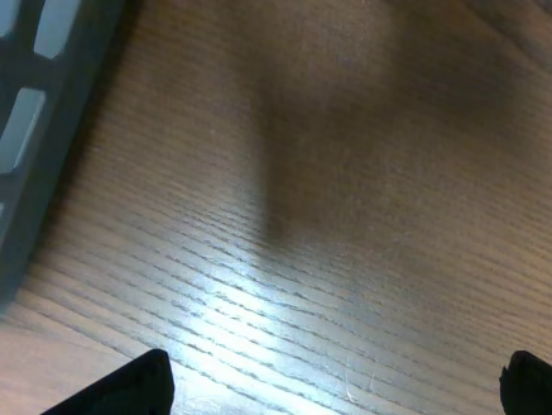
(1) Does the grey basket seen at x=15, y=49 appear on the left or right relative to the tool tip?
Solution: left
(2) Report the distance the grey basket seen at x=15, y=49 lies ahead of the fingertips along the gripper's heading. (Unit: inches) A rough figure will do.
Solution: 2
